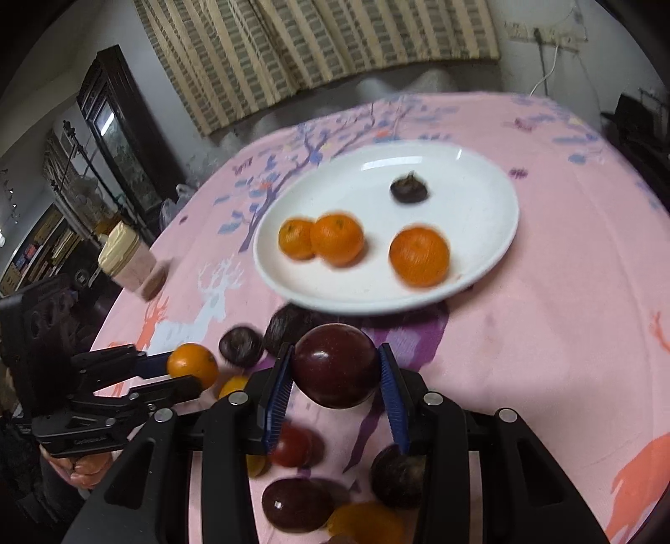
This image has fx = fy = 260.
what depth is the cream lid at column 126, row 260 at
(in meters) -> 0.287 meters.
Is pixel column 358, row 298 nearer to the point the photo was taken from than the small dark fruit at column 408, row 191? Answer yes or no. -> Yes.
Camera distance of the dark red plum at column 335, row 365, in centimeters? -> 9.6 centimeters.
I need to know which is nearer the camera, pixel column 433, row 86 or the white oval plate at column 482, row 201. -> The white oval plate at column 482, row 201.
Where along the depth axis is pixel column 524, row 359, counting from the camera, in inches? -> 4.9 inches.
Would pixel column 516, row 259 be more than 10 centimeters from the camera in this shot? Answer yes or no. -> Yes.
